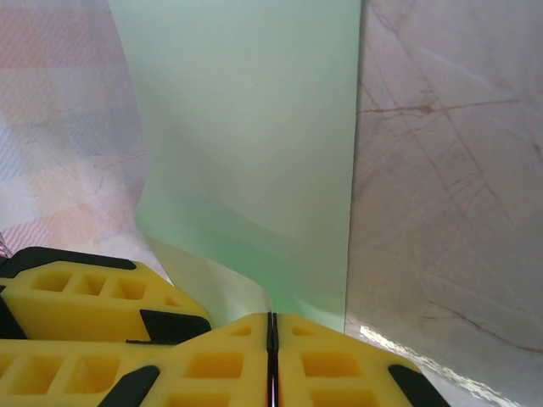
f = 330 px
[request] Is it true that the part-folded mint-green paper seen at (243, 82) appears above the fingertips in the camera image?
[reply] Yes.
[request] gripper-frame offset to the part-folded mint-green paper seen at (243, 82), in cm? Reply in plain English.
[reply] Go 0.8 cm to the left, 6.2 cm up and 2.9 cm forward.
